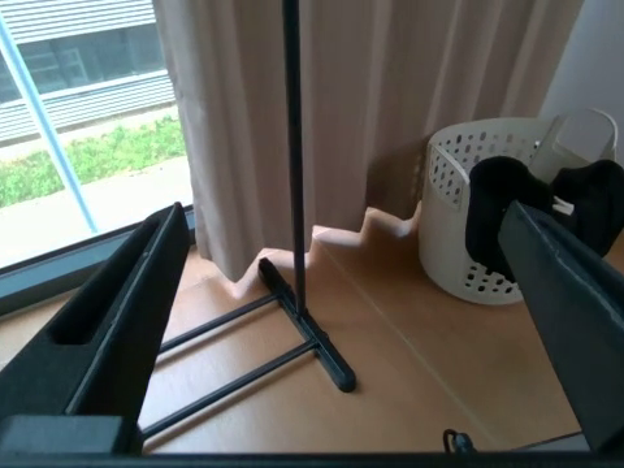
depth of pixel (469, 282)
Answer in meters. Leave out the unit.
0.940
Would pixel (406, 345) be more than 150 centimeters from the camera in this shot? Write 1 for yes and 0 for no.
0
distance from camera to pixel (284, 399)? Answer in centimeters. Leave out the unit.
80.0
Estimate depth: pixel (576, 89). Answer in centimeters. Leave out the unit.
125.5
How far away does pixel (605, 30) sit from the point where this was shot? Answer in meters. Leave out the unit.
1.132
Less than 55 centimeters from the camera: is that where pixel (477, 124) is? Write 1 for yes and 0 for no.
0
